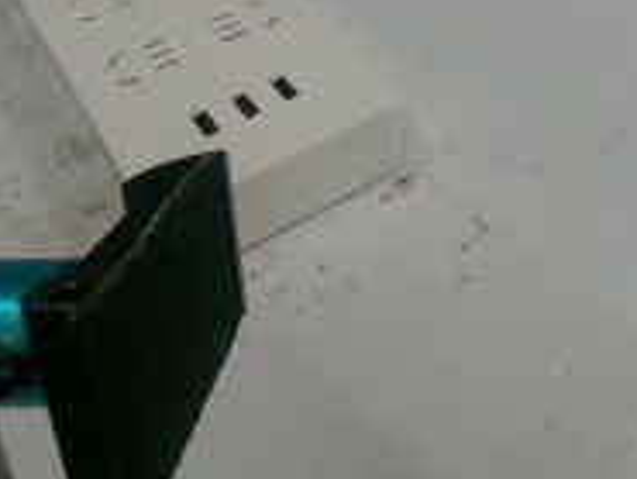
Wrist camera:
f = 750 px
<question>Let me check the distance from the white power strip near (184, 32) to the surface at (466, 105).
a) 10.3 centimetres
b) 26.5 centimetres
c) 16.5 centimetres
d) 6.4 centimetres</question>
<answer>a</answer>
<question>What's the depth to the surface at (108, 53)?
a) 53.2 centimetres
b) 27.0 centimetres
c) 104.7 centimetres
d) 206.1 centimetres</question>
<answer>b</answer>
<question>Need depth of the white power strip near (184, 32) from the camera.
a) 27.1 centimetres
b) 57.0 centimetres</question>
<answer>a</answer>
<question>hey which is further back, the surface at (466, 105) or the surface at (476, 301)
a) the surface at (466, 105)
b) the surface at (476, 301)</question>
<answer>a</answer>
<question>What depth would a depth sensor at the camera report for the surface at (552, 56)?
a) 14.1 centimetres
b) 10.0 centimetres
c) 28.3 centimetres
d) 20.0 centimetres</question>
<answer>c</answer>
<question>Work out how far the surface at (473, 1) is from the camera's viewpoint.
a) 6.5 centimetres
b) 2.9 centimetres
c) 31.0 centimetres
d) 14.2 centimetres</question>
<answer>c</answer>
